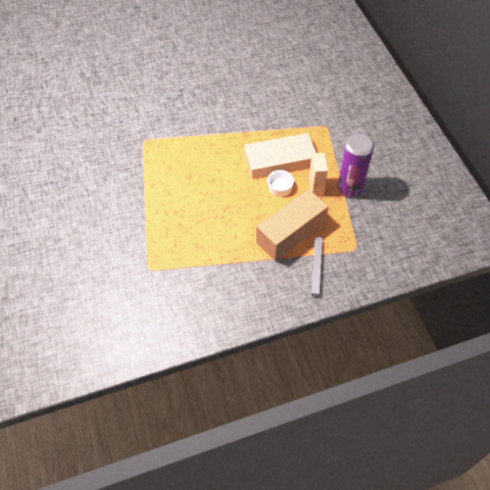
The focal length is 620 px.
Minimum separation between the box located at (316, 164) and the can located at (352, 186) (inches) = 1.2 inches
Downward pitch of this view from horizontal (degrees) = 57°
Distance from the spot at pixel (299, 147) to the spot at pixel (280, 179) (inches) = 3.1 inches
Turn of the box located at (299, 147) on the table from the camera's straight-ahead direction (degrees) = 76°
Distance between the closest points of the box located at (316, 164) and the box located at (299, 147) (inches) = 1.1 inches
